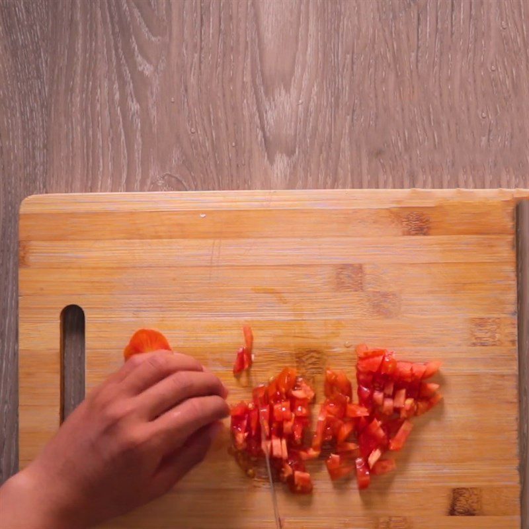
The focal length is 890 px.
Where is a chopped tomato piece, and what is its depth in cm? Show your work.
Position in the image: (244, 352)
Endpoints: (237, 374), (250, 328)
Size in the image = √((250 - 237)² + (374 - 328)²) = 48 px
Real size ≈ 3.2 cm
Depth = focal length × real size / size in the image = 890 × 3.2 / 48 = 59.3 cm
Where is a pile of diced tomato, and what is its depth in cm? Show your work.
Position in the image: (336, 418)
Endpoints: (235, 446), (438, 393)
Size in the image = √((438 - 235)² + (446 - 393)²) = 210 px
Real size ≈ 13.7 cm
Depth = focal length × real size / size in the image = 890 × 13.7 / 210 = 58.1 cm
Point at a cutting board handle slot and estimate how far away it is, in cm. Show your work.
Position in the image: (72, 359)
Endpoints: (61, 421), (73, 305)
Size in the image = √((73 - 61)² + (421 - 305)²) = 117 px
Real size ≈ 7.9 cm
Depth = focal length × real size / size in the image = 890 × 7.9 / 117 = 60.1 cm
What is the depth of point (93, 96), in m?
0.620
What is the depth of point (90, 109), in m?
0.620
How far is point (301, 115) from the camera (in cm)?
61.5
